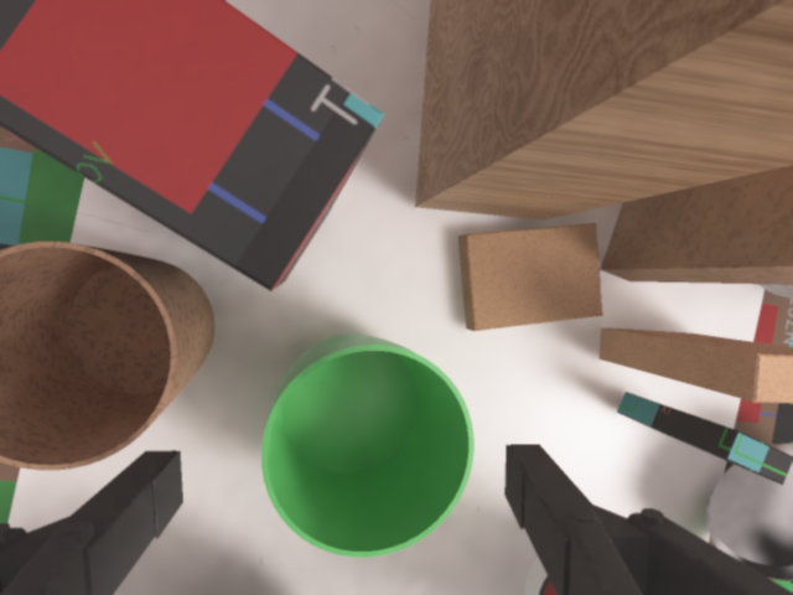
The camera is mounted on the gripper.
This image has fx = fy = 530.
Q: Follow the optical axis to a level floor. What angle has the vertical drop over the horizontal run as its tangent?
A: 79 deg
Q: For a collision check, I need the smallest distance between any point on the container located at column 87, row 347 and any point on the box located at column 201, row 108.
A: 2 cm
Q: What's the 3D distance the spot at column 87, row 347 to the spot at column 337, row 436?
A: 13 cm
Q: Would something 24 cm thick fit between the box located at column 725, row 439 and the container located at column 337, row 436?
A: no
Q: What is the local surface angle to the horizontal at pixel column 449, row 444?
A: 88 deg
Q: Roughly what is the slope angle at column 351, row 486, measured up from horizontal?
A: 85 deg
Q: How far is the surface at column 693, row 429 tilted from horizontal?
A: 90 deg
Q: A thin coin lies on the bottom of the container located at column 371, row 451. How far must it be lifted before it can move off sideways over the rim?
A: 7 cm
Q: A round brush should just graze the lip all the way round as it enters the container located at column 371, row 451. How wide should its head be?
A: 8 cm
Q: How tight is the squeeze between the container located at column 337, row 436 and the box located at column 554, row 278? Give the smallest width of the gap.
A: 3 cm
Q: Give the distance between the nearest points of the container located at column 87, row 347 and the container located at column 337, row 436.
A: 3 cm
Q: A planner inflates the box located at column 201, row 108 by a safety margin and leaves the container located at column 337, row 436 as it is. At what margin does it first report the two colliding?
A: 3 cm
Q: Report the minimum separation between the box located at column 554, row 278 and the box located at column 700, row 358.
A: 1 cm
